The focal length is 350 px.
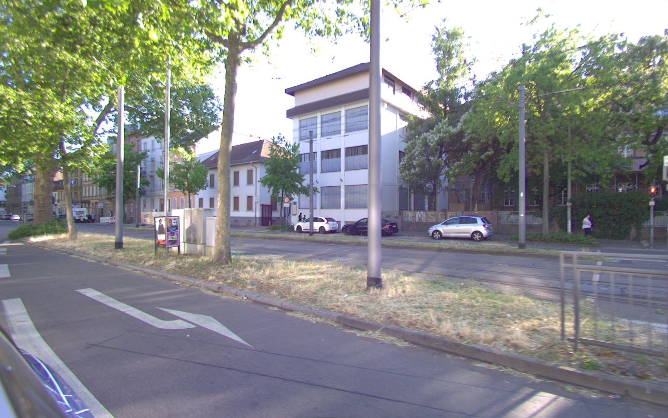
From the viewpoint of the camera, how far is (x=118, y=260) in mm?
10279

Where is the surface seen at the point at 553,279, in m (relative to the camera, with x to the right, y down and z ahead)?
(5.40, 1.68, 8.35)

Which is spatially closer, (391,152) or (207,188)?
(391,152)

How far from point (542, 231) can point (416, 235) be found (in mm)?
8671

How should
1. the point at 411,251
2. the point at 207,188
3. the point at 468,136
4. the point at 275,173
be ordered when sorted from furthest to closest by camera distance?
the point at 207,188
the point at 275,173
the point at 468,136
the point at 411,251

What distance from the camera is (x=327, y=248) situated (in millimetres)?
16911

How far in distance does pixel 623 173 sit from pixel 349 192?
23890 mm

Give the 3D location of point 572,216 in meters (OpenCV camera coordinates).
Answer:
(16.05, 0.52, 22.82)

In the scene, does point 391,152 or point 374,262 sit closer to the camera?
point 374,262

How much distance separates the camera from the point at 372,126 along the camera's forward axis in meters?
5.68

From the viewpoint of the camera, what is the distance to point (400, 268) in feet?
34.0

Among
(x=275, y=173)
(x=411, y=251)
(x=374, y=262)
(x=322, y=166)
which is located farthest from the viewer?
(x=322, y=166)

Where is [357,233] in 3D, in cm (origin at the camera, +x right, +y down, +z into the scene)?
(221, 197, 2718)

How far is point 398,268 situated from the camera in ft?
34.0

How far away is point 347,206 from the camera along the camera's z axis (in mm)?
34633

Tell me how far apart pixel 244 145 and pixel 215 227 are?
51477 millimetres

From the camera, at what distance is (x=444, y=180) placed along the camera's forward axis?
95.7 feet

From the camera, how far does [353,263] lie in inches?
456

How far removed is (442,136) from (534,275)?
1895 cm

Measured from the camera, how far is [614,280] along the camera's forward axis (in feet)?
27.2

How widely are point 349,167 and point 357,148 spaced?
1.94 m

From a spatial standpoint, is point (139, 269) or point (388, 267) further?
point (388, 267)

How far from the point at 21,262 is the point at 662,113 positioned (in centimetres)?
2765
